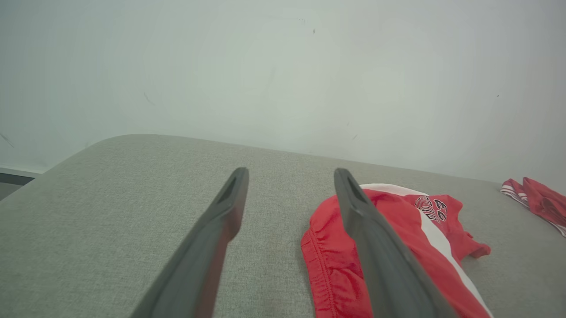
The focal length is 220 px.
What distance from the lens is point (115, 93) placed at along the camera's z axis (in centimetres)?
55.8

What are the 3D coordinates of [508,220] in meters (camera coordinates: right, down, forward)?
(0.401, 0.093, 0.361)

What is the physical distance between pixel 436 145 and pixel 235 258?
28.38 inches

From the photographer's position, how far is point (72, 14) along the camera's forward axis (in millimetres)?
470

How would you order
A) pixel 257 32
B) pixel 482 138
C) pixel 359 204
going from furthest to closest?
pixel 482 138
pixel 257 32
pixel 359 204

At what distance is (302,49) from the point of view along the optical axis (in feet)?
1.75

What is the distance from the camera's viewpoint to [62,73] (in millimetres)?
526

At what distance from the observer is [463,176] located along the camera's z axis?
728 millimetres

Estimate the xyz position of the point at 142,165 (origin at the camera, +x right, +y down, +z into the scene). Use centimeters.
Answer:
(-22.1, -0.4, 33.0)

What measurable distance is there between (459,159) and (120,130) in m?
1.06

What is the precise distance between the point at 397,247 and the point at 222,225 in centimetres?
5.9

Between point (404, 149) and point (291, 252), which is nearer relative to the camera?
point (291, 252)

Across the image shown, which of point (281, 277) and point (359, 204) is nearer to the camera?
point (359, 204)

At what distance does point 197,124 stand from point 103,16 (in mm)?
327

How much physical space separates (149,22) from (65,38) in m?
0.22

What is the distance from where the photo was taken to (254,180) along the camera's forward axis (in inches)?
12.99

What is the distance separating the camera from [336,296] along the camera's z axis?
18.7 centimetres

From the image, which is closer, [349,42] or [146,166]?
[146,166]

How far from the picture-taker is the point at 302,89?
0.58 meters

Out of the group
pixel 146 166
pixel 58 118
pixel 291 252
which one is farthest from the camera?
pixel 58 118

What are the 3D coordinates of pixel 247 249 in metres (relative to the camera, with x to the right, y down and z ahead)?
(-0.038, 0.086, 0.225)

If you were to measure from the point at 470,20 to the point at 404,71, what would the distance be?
19.5 cm

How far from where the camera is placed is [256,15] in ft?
1.63
